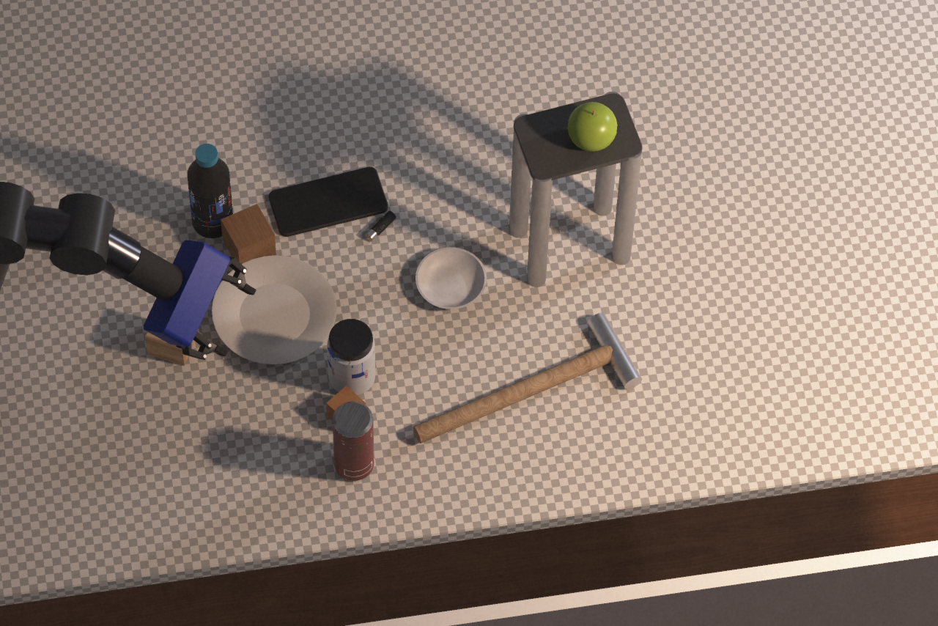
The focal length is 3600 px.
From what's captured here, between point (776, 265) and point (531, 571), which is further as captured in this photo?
point (531, 571)

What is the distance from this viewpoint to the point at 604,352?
4.84m

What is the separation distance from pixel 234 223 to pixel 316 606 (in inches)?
36.21

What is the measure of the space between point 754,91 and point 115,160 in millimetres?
904

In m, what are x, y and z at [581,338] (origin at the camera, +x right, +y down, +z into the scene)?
(0.153, 0.034, 4.882)

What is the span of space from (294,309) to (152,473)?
12.13 inches

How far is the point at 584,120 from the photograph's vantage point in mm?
4656

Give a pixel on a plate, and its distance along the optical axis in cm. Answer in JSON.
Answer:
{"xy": [275, 311], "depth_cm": 489.1}

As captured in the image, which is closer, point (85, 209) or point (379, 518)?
point (85, 209)

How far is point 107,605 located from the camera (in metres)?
5.60

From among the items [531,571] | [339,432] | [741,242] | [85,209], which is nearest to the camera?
[85,209]

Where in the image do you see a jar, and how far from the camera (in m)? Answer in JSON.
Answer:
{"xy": [351, 356], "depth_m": 4.737}

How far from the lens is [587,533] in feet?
18.62

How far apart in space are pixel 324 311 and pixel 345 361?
151 millimetres

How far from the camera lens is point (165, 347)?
4.82m

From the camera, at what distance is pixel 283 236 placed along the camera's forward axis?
4.95 metres

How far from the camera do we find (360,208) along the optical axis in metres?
4.97

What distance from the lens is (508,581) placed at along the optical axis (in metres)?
5.63

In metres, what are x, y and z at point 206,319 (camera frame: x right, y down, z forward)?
(-0.357, 0.009, 4.887)
